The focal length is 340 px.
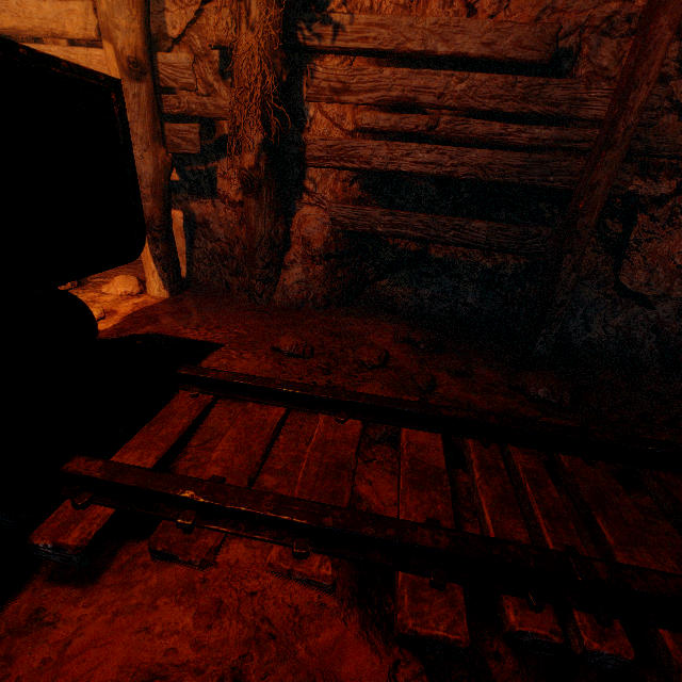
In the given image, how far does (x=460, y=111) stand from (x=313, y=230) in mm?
1629

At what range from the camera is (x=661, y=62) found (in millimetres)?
2188

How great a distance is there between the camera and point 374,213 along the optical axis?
10.2 feet

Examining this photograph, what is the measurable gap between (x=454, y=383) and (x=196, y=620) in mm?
2141

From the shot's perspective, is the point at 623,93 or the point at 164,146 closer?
the point at 623,93

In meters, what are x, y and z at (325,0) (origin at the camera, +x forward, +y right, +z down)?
(2.62, -0.12, -2.62)

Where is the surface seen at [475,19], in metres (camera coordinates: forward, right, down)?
(2.44, 0.97, -2.30)

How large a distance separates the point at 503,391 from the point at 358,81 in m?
2.68

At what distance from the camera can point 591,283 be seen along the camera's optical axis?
127 inches

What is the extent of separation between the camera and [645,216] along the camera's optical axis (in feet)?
9.79

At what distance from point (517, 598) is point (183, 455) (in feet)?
4.70

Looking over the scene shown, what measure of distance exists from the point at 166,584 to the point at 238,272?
9.82 feet

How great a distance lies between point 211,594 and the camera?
40.7 inches

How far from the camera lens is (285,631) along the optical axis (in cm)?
97

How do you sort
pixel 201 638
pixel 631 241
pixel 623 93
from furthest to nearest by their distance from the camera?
pixel 631 241 → pixel 623 93 → pixel 201 638

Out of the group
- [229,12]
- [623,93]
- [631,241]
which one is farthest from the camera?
[631,241]

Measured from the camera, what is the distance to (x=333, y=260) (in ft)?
10.8

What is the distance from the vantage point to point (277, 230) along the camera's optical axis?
10.1 ft

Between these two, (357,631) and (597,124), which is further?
(597,124)

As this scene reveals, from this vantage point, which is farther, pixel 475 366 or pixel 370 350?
pixel 475 366

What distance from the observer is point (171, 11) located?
115 inches

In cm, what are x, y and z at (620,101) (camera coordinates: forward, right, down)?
(230, 189, -162)

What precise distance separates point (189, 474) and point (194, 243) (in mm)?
3105
